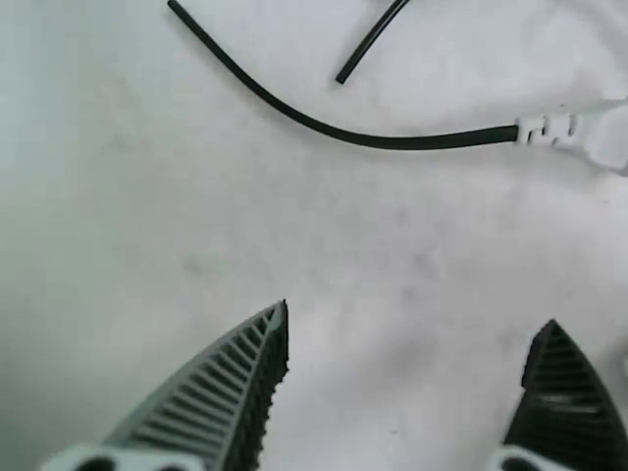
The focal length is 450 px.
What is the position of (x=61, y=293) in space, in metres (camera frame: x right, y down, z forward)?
(-0.081, 0.021, 0.149)

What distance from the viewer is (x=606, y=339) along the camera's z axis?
0.138 m

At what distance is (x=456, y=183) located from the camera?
13.8 centimetres

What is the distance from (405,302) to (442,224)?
27mm

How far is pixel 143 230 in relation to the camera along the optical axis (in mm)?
145

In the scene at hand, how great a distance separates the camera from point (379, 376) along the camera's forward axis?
0.143 meters

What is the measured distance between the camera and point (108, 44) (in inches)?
5.62

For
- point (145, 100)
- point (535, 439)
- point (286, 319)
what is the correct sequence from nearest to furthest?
point (535, 439) → point (286, 319) → point (145, 100)

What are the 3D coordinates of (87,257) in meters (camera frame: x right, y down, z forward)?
(-0.071, 0.009, 0.147)

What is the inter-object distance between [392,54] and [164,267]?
0.099m

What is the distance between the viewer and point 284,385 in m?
0.146

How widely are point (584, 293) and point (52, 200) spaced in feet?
0.563

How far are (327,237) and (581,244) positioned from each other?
77mm

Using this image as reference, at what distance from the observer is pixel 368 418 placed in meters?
0.144

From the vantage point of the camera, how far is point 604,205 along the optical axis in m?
0.136

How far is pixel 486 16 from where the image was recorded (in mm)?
135

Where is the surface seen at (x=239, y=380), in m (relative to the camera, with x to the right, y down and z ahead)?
(-0.014, 0.032, 0.097)

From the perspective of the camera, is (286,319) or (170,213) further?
(170,213)

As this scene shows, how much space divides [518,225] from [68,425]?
162 mm

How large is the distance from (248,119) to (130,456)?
99 millimetres

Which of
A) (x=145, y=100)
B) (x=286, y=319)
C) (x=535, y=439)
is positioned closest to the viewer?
(x=535, y=439)

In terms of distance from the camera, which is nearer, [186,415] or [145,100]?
[186,415]

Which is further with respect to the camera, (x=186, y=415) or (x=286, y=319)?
(x=286, y=319)
